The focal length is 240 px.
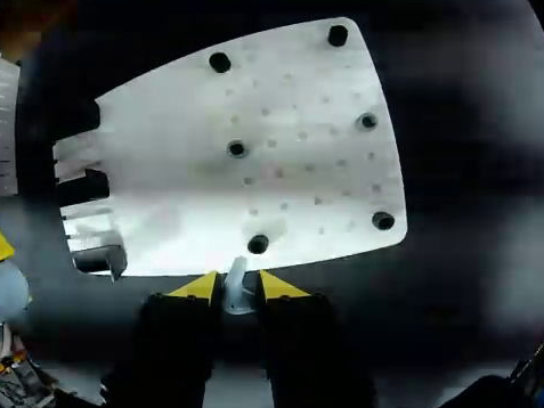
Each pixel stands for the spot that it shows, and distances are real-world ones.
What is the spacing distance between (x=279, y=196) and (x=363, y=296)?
99 millimetres

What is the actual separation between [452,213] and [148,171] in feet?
0.752

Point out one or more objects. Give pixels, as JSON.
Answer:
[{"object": "small white earbud", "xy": [235, 290]}]

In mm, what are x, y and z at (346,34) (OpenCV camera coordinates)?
(50, -106, 121)

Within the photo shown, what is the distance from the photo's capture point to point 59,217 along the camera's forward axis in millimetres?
187

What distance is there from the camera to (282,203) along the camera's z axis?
15.2 cm

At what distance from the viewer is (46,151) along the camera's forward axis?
0.585 ft

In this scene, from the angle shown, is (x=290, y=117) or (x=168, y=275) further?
(x=168, y=275)

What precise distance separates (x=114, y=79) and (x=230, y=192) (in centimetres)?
15.0

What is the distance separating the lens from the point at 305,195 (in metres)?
0.149

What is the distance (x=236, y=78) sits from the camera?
0.467ft

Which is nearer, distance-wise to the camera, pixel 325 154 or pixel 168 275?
pixel 325 154

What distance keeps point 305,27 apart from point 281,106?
0.062 metres

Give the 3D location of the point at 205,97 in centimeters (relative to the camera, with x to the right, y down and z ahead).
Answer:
(-4.3, -7.1, 14.6)

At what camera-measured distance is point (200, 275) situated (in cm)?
16.9

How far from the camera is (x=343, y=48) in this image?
132mm

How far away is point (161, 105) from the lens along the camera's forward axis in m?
0.150
